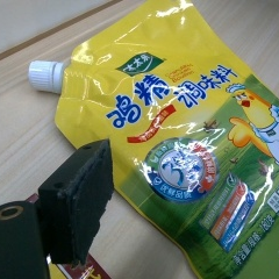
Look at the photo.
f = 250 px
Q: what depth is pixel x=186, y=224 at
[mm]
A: 130mm
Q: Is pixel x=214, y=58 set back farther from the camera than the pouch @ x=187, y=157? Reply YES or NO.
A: YES
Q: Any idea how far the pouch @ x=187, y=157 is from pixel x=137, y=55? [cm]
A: 9.6cm
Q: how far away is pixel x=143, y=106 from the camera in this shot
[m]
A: 0.169m
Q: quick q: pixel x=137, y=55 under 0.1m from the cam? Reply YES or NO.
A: NO
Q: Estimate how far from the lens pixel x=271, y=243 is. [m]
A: 0.125m
